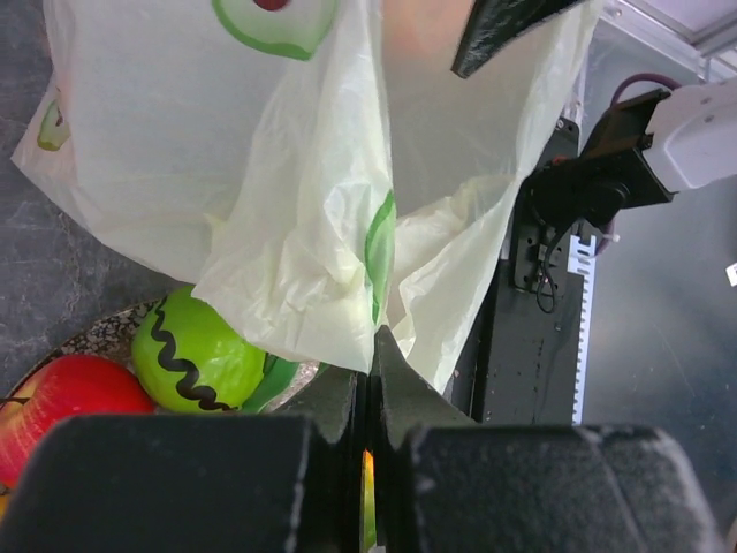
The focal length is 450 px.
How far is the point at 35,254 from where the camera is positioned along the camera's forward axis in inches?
11.95

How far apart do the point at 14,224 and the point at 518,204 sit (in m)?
0.425

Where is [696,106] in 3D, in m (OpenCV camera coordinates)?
(0.225, -0.120, 0.313)

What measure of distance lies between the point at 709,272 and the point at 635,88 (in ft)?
0.851

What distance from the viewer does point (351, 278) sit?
0.378 feet

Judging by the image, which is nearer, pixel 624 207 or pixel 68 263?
pixel 68 263

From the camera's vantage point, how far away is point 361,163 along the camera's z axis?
0.121 metres

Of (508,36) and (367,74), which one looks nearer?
(367,74)

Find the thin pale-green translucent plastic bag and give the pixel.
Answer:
(288, 207)

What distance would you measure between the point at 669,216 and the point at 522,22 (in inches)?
18.79

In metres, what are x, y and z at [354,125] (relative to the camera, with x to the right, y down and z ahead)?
(-0.006, -0.042, 0.123)

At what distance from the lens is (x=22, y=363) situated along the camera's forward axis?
11.66 inches

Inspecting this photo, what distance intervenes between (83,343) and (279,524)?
1.065 feet

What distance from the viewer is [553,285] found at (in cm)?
47.0

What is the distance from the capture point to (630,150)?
0.337m

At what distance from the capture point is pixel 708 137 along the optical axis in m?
0.302

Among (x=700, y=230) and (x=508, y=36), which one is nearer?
(x=508, y=36)

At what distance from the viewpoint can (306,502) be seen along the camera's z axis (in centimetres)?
3.7
